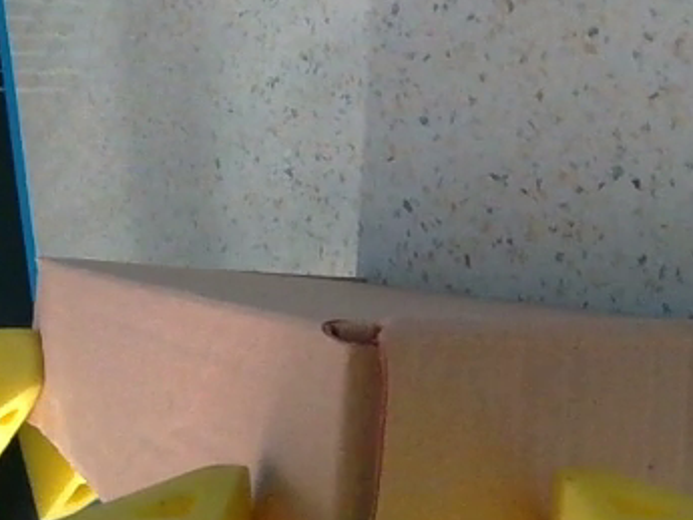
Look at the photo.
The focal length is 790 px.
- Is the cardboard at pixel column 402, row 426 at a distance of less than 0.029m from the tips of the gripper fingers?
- Yes.
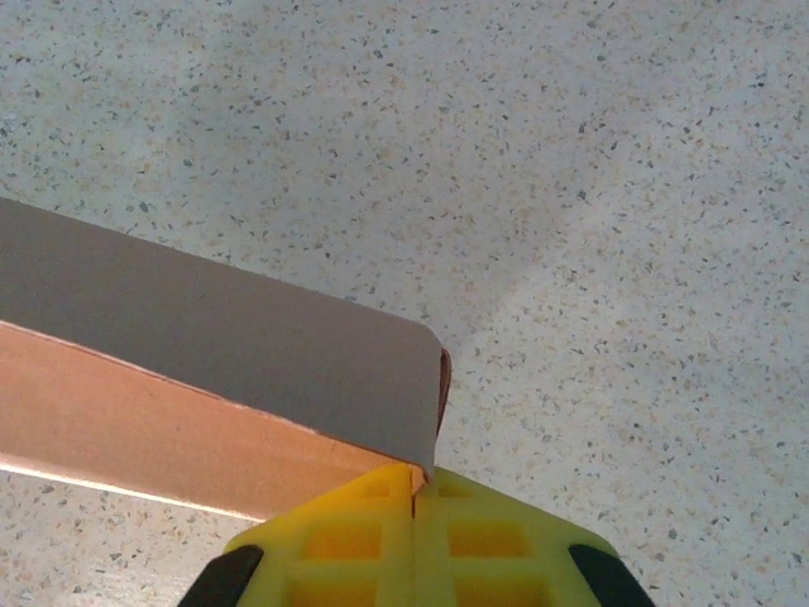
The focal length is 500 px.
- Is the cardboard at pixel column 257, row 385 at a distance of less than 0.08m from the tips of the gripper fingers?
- Yes.
